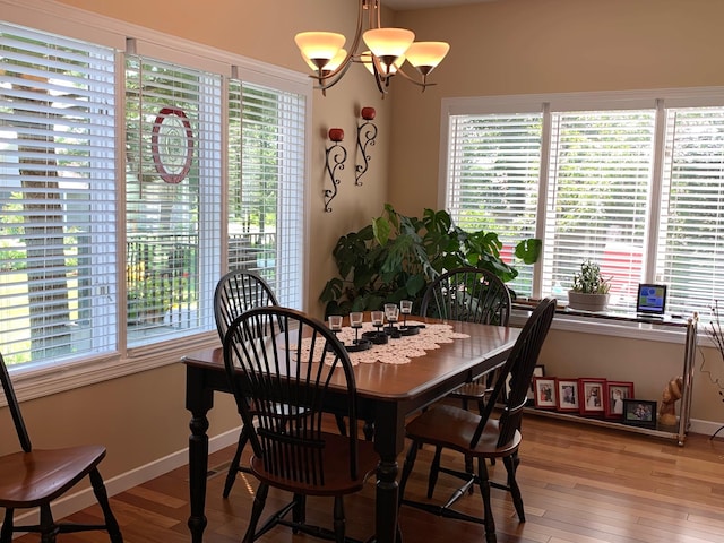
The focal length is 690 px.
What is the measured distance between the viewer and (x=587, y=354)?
15.3 ft

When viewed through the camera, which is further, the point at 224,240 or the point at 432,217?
the point at 432,217

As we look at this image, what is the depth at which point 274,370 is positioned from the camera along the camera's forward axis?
97.0 inches

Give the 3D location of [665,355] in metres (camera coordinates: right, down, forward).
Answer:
(1.95, 0.54, 4.44)

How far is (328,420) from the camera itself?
436 cm

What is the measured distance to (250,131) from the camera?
3939 mm

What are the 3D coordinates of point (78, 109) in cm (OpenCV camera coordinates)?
(-121, -69, 294)

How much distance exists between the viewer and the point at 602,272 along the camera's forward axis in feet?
15.4

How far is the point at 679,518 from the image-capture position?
10.3 feet

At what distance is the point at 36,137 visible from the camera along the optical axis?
9.14ft

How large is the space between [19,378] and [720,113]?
4.13m

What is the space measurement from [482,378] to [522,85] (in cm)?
210

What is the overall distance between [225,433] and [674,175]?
321 cm

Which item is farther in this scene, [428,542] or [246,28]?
[246,28]

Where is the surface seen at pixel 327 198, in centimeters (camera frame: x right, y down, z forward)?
(-23, -49, 466)

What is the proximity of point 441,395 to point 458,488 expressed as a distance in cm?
110

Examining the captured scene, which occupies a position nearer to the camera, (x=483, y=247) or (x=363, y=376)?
(x=363, y=376)

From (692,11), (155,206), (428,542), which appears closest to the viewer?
(428,542)

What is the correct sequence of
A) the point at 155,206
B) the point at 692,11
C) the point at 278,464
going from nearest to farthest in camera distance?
the point at 278,464 → the point at 155,206 → the point at 692,11

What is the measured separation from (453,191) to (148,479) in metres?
2.99

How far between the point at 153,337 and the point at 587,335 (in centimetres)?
284

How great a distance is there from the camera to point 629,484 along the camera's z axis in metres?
3.51

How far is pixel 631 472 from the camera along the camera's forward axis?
3.68 m
